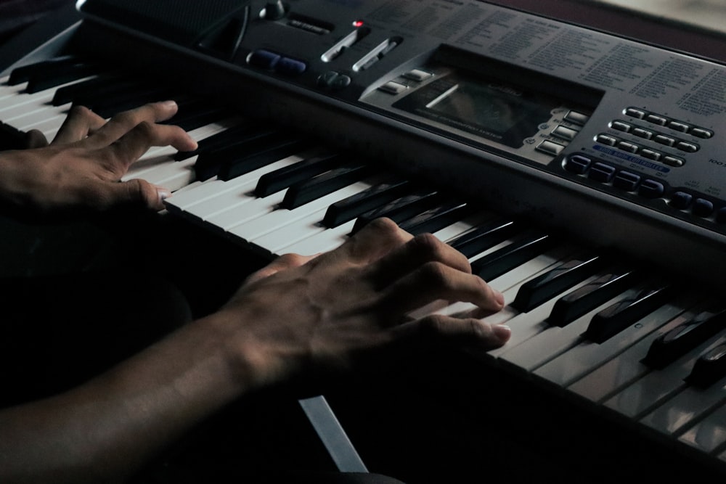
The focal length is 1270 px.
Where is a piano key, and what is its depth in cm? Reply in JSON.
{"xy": [609, 347], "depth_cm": 75.7}
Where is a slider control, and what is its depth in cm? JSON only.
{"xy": [345, 43], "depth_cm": 103.9}
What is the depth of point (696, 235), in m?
0.809
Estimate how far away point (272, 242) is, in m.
0.866
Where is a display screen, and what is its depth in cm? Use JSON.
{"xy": [482, 107], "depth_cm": 95.1}
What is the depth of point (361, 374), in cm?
76.2
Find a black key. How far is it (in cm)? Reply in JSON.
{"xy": [555, 281], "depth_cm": 81.0}
